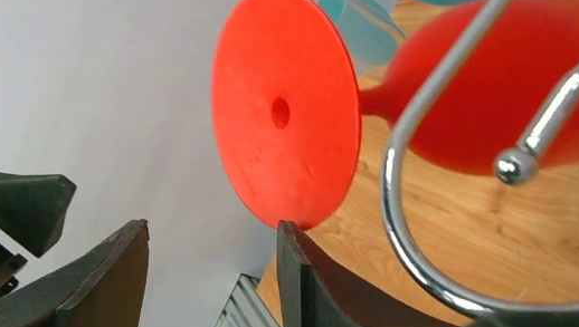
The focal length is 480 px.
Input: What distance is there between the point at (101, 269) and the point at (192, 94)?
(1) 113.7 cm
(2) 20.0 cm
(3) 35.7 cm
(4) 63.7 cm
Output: (4)
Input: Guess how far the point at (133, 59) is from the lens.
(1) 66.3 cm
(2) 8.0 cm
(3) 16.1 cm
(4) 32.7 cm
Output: (1)
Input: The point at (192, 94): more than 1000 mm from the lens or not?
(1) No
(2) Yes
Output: (1)
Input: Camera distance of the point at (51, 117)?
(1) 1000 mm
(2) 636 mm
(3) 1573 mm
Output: (2)
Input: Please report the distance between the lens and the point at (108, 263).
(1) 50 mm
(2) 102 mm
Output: (2)
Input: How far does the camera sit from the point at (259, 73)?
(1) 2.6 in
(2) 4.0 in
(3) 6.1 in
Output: (3)
